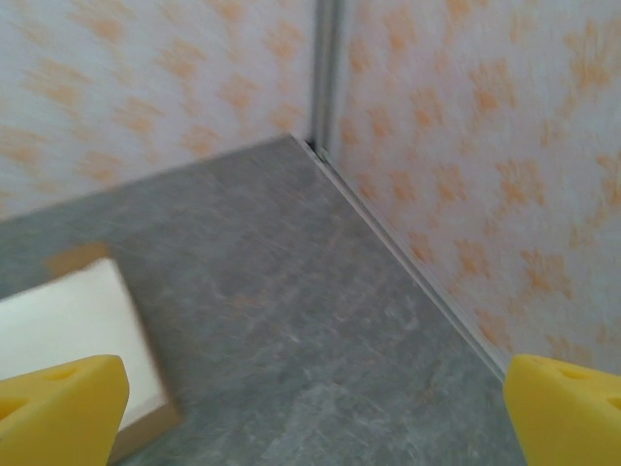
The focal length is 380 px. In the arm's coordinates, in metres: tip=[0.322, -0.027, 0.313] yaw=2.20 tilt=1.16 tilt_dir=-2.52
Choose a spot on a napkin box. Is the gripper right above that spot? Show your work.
Napkin box: pixel (68, 331)
Spot straight below the gripper: below the image
Gap right in the image ≈ -0.241 m
Gap up in the image ≈ 0.133 m
Image right, in the arm's axes = (cos(yaw), sin(yaw)) = (cos(2.20), sin(2.20)) = (-0.589, 0.808)
Image up, in the arm's axes = (-sin(yaw), cos(yaw)) = (-0.808, -0.589)
Move = gap right * image right + gap up * image up = -0.241 * (-0.589, 0.808) + 0.133 * (-0.808, -0.589) = (0.034, -0.273) m
New position = tip + move = (0.322, -0.027) + (0.034, -0.273) = (0.356, -0.300) m
Distance to move = sqrt(0.034^2 + (-0.273)^2) = 0.275 m
Lined up (within 0.02 m)? 0.275 >= 0.02, so no
